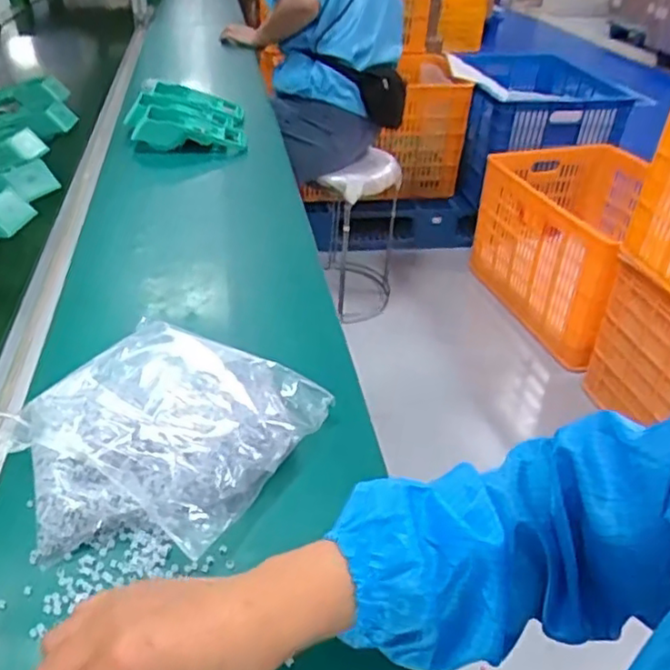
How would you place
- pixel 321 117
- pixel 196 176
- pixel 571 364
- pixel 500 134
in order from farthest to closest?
pixel 500 134
pixel 571 364
pixel 321 117
pixel 196 176

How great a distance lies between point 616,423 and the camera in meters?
0.37

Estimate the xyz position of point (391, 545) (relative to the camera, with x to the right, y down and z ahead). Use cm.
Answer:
(3.0, 11.3, 34.3)

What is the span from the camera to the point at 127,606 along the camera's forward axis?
31.8 centimetres

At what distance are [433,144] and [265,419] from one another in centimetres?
193.9

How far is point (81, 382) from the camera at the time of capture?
0.50 meters

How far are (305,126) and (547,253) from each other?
0.79 m

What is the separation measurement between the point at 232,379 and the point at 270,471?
3.27 inches

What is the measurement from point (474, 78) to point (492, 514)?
87.69 inches

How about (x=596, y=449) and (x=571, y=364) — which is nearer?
(x=596, y=449)

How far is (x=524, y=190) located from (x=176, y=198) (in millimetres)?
1325

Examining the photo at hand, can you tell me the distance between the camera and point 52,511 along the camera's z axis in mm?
427

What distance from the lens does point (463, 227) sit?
2367mm

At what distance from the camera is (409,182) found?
2.46 meters

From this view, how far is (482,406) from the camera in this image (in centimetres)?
178.8

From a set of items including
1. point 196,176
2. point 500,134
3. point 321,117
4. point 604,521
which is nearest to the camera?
point 604,521

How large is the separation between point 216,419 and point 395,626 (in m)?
0.21

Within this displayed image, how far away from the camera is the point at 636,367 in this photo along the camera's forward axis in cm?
159.8

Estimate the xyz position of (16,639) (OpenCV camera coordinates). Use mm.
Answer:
(-191, 183, 368)

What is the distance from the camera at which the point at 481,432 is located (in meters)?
1.69

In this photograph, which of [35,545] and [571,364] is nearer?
[35,545]

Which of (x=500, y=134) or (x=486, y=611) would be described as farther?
(x=500, y=134)

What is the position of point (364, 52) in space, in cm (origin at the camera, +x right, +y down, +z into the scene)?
(6.9, -68.5, 159.2)
